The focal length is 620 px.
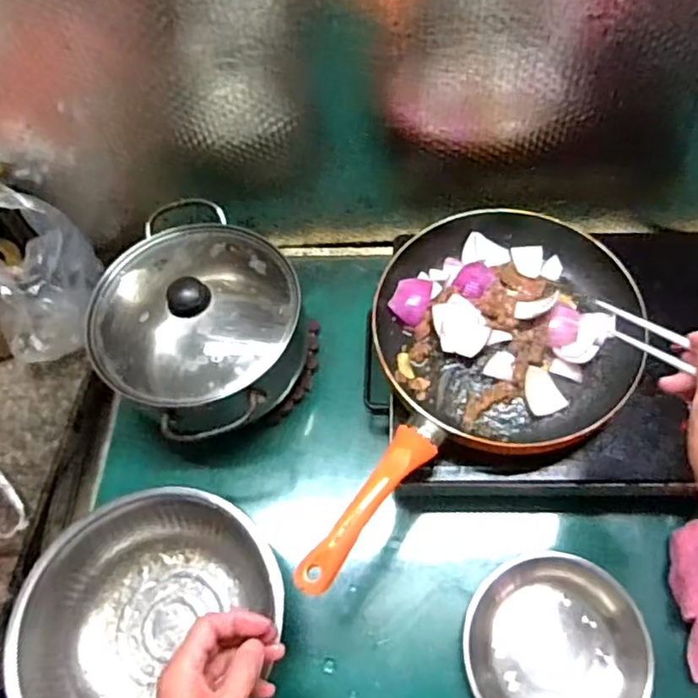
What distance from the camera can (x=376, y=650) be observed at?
24.37 inches

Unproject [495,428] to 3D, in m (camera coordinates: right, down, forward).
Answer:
(0.152, 0.082, 0.634)

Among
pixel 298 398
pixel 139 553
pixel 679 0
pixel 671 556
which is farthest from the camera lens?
pixel 298 398

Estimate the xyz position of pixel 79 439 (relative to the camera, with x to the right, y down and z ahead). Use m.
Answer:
(-0.383, 0.129, 0.937)

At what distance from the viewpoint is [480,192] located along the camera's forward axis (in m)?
0.754

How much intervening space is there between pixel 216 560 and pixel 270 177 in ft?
1.562

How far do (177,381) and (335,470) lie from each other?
8.79 inches

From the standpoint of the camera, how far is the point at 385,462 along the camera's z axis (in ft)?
1.847

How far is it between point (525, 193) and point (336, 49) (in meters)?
0.287

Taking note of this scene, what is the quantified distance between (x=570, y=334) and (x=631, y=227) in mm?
249

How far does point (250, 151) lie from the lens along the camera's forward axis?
2.669 feet

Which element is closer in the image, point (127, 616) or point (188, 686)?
point (188, 686)

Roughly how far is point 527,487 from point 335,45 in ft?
1.814

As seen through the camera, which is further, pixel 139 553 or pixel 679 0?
pixel 139 553

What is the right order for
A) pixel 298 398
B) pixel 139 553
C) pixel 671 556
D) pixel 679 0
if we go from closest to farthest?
pixel 679 0, pixel 671 556, pixel 139 553, pixel 298 398

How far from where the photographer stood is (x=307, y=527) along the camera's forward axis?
67.7cm

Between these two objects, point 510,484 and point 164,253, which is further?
point 164,253

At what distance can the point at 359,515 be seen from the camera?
1.756 ft

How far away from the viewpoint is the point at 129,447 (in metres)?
0.746

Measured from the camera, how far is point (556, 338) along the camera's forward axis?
65.9cm

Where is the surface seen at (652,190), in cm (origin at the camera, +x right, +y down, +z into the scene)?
(38.8, -20.3, 76.0)

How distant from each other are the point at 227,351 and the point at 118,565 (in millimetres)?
261

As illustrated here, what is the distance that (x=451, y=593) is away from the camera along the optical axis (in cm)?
63.0
